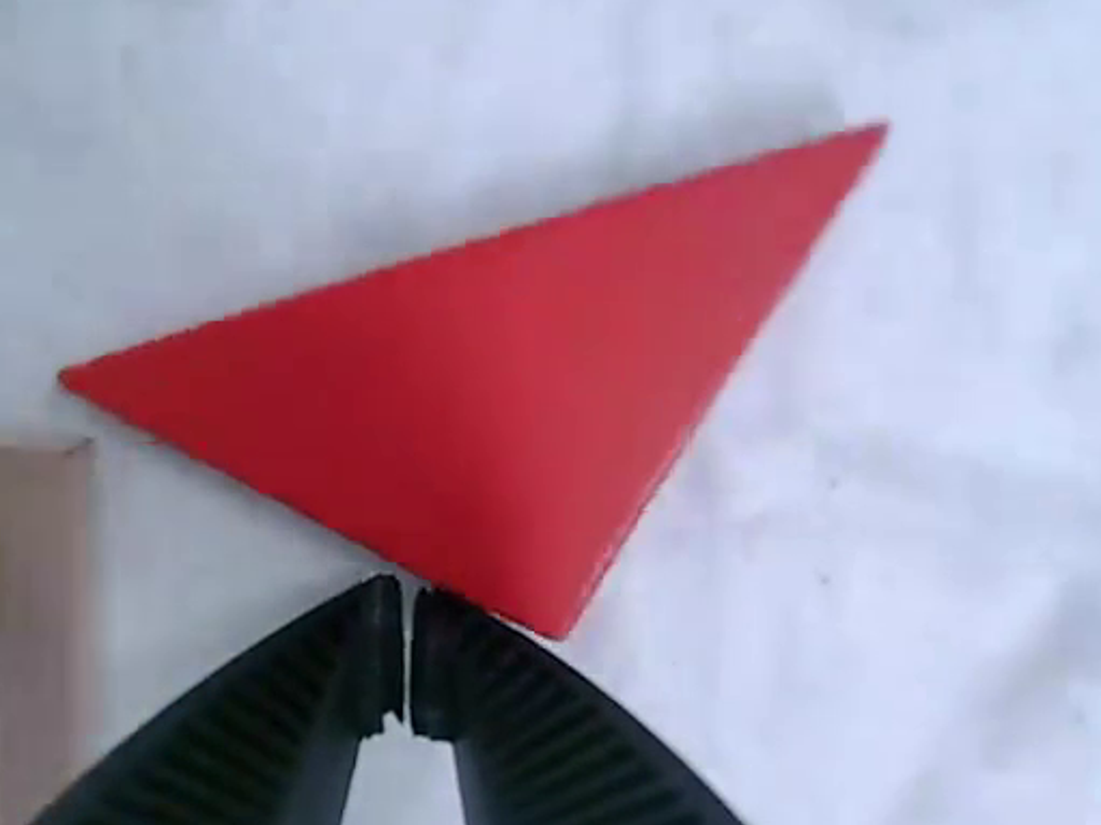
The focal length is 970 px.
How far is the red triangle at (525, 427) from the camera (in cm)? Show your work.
Physical size ~ 4.8 cm
Edge pixels: (470, 245), (580, 608)
Size in pixels = sqrt((580 - 470)**2 + (608 - 245)**2) = 379 px
Depth = focal length * physical size / size in pixels = 970 * 4.8 / 379 = 12.3 cm
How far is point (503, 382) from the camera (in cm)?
11.9
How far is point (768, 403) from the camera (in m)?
0.12
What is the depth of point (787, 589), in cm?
12.8
